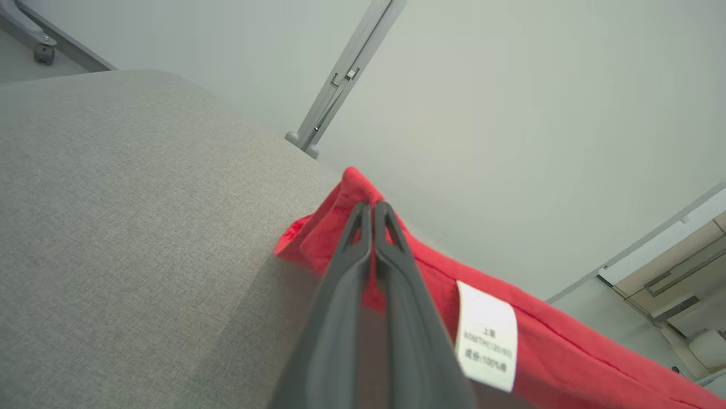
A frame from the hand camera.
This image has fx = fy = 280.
Distance of the spot at pixel (425, 133) from camera < 10 inches?
Answer: nope
Please tell me the depth of the spot at pixel (581, 65) as seen from the camera. Give it in inches. Round it.
Answer: 25 inches
I'd like the distance from the camera to the spot at pixel (62, 299). Give it in inches. Round it.
Answer: 7 inches
